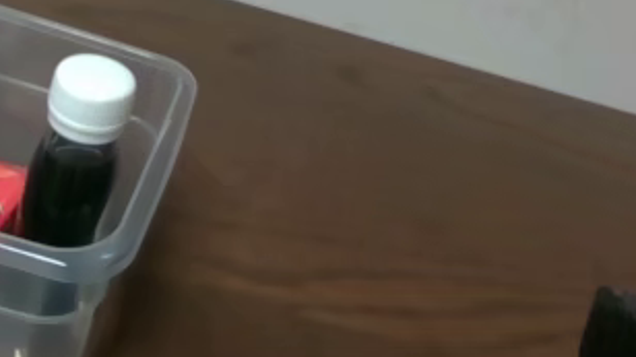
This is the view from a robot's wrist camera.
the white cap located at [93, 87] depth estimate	23.5 cm
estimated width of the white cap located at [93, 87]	2.8 cm
